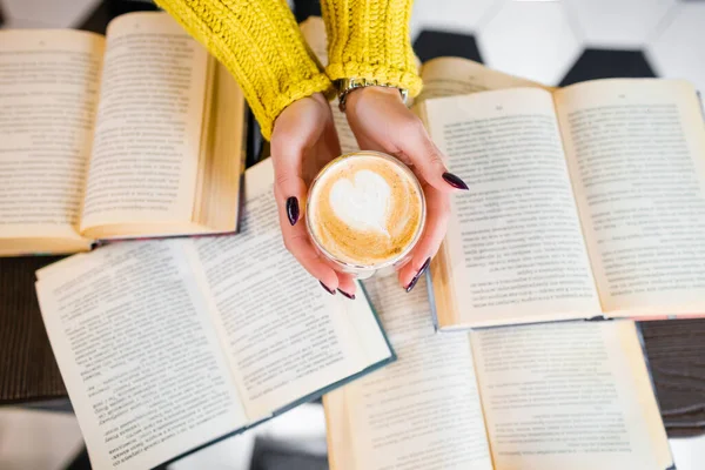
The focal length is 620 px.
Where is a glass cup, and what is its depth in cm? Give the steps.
Pixel: (361, 267)
Edge pixels: (349, 153), (377, 275)
Size in the image = √((377 - 349)² + (275 - 153)²) = 125 px
Physical size ≈ 8.8 cm
Distance = focal length × physical size / size in the image = 620 × 8.8 / 125 = 43.6 cm
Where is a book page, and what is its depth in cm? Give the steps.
Pixel: (280, 311)
Edge pixels: (247, 170), (320, 389)
Size in the image = √((320 - 247)² + (389 - 170)²) = 231 px
Physical size ≈ 19.0 cm
Distance = focal length × physical size / size in the image = 620 × 19.0 / 231 = 51.0 cm
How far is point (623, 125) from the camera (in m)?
0.519
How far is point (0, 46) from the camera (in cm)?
55.5
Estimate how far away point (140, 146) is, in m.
0.505
